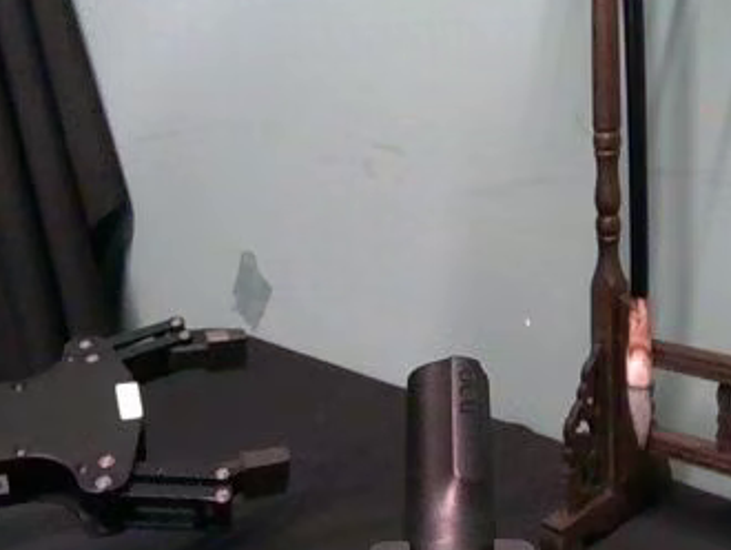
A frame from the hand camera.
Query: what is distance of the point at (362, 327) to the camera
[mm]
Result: Around 698 millimetres.
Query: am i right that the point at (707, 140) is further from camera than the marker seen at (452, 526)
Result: yes
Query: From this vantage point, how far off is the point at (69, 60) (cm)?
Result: It's roughly 93.4 centimetres from the lens.
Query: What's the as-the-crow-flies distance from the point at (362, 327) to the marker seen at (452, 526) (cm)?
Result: Just about 54.3 centimetres.
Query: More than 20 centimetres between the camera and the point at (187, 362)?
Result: yes
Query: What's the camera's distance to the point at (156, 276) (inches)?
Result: I'd say 38.3 inches.
